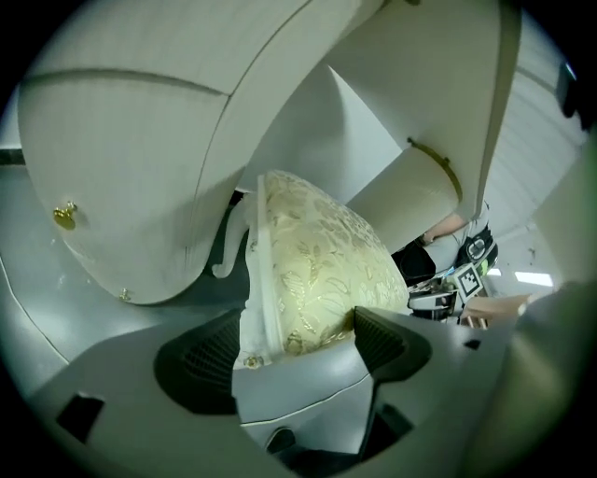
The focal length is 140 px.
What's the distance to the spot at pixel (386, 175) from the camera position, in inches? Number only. 16.6
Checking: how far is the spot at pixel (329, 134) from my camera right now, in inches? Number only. 22.7
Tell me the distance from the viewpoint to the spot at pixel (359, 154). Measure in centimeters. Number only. 66.2
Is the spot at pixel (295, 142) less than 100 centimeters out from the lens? Yes.
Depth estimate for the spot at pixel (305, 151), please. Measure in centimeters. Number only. 64.9
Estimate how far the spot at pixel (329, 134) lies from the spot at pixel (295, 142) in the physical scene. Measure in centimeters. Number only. 17.0
